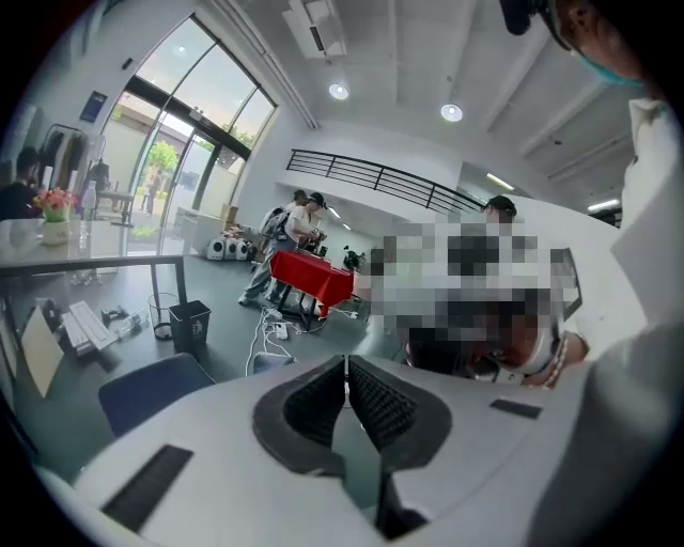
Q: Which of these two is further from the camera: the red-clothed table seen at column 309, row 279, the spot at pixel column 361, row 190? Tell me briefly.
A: Looks like the spot at pixel column 361, row 190.
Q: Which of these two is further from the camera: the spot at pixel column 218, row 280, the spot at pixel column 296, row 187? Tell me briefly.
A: Looks like the spot at pixel column 296, row 187.
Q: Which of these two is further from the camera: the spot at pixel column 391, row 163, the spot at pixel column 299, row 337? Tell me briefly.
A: Looks like the spot at pixel column 391, row 163.
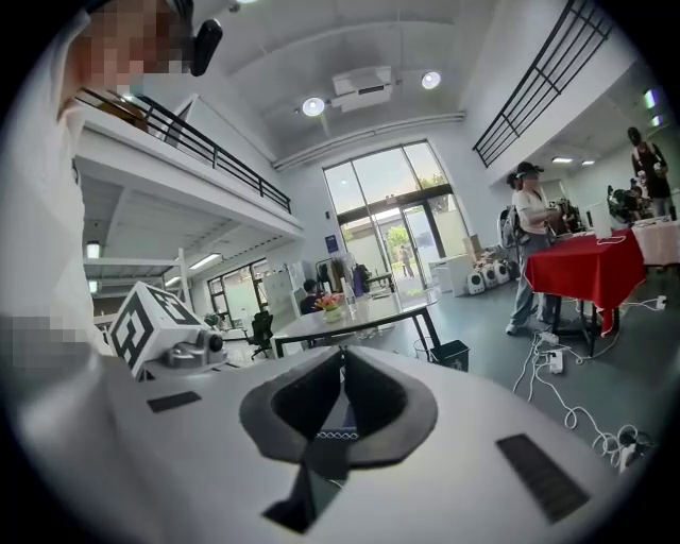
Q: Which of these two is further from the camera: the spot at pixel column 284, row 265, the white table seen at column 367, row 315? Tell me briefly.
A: Looks like the spot at pixel column 284, row 265.
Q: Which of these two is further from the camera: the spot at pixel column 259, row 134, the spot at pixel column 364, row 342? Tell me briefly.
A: Looks like the spot at pixel column 259, row 134.
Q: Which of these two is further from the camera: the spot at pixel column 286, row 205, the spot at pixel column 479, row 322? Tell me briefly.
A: Looks like the spot at pixel column 286, row 205.
